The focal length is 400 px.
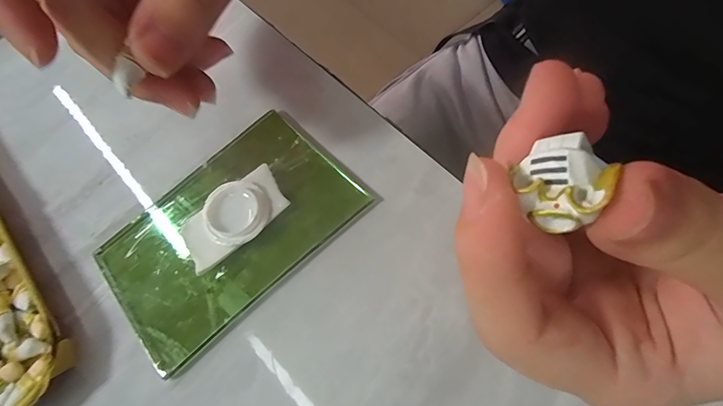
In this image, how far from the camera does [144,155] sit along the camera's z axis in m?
0.194

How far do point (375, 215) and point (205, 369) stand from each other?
90 millimetres

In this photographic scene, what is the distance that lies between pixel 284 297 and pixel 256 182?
51 mm

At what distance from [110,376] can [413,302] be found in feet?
0.396

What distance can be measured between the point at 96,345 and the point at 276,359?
7.3 centimetres

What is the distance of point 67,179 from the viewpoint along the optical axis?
0.629 ft

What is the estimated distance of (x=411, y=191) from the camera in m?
0.176

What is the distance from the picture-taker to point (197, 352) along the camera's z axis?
0.505ft

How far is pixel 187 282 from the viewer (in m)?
0.161

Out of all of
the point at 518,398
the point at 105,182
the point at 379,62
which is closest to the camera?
the point at 518,398

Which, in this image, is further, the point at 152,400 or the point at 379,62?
the point at 379,62

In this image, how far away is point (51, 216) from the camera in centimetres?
18.3

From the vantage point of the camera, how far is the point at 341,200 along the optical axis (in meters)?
0.172

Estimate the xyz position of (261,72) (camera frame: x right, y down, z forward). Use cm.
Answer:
(-5.1, -6.7, 20.4)

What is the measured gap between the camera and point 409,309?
156mm

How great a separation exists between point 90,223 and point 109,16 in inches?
3.90

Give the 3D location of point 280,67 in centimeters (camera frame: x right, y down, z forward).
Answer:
(-4.1, -7.0, 20.5)

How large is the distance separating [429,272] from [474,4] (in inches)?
50.73

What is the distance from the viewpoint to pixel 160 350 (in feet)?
0.504

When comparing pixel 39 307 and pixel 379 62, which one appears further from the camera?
pixel 379 62

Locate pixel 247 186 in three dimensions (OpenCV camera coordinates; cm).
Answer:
(-4.9, -0.7, 17.3)

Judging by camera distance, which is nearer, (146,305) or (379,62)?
(146,305)

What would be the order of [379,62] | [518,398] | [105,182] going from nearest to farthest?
[518,398] → [105,182] → [379,62]
